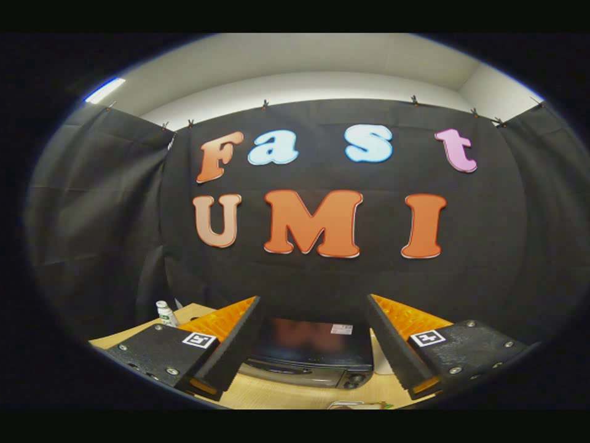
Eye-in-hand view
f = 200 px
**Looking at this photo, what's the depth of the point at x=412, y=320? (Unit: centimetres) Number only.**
8.8

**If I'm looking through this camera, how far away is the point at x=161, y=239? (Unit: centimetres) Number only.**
104.2

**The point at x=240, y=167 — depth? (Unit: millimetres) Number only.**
868

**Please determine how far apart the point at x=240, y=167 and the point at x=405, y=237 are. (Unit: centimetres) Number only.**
76.4

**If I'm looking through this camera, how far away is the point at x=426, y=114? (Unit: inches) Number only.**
25.0

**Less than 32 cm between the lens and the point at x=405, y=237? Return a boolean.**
False

